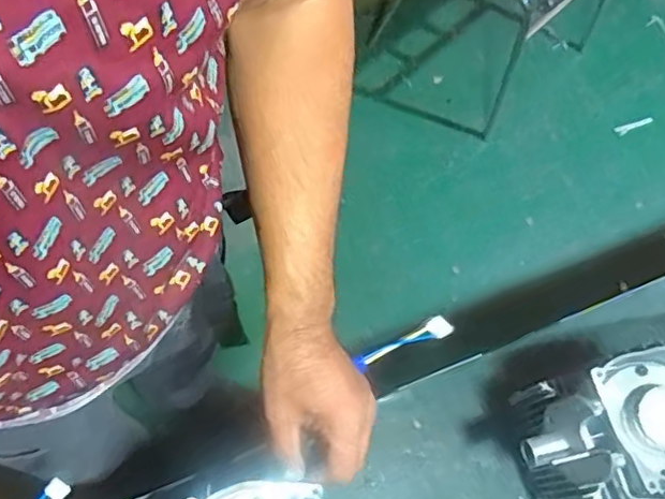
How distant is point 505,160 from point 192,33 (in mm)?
1548

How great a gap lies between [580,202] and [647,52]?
0.510m

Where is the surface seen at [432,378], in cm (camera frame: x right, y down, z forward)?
(11.3, 14.9, 73.3)

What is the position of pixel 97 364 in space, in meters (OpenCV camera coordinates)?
(-0.148, 0.072, 0.377)

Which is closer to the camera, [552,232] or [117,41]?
[117,41]

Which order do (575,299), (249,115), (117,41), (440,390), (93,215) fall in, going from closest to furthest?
1. (117,41)
2. (93,215)
3. (249,115)
4. (440,390)
5. (575,299)

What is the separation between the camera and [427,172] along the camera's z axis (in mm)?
1695

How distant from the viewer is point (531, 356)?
761 mm

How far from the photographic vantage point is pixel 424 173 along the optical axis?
169.3 centimetres

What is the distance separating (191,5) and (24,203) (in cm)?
10.7

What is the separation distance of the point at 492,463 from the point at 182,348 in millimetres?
403

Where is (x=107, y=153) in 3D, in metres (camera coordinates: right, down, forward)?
(-0.102, -0.043, 0.280)

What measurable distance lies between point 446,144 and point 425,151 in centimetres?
5.9

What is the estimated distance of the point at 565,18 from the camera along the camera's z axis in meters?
1.898

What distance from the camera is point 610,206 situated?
1.697 metres

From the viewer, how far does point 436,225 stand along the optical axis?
163.5 cm

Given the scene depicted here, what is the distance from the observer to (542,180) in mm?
1728

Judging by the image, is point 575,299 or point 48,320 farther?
point 575,299

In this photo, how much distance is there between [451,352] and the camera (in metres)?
1.437

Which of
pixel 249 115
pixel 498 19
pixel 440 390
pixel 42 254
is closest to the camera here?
pixel 42 254

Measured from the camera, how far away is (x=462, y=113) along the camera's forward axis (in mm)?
1770

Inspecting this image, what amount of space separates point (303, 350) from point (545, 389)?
265 millimetres

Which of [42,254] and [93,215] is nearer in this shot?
[42,254]
